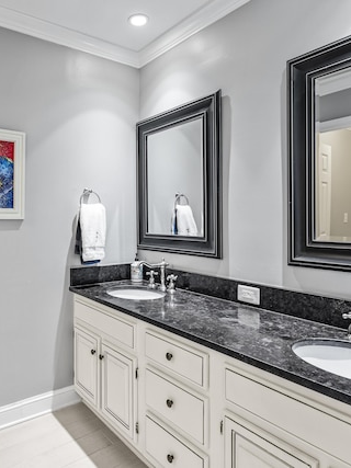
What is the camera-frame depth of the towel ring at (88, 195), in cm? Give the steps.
Edge pixels: (79, 200), (101, 200)
True span across the view ~ 16.1 cm
Span in the image = 101 - 79 = 22 px
Focal length ~ 360 px
Depth = focal length * true span / span in the image = 360 * 16.1 / 22 = 263.5 cm
